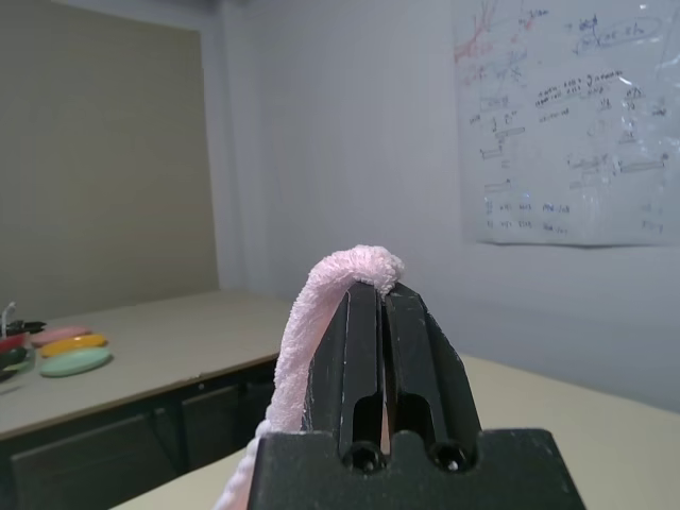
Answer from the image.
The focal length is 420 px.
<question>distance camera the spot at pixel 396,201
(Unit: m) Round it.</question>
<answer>1.56 metres.</answer>
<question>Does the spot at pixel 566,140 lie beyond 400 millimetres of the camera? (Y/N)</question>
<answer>Y.</answer>
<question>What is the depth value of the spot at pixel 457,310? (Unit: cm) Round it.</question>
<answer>141 centimetres.</answer>
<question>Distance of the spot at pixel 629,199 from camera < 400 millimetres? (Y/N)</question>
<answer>N.</answer>
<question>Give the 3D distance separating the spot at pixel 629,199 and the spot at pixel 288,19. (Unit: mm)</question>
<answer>1635 millimetres.</answer>
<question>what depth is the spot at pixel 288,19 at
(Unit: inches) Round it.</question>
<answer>76 inches.</answer>
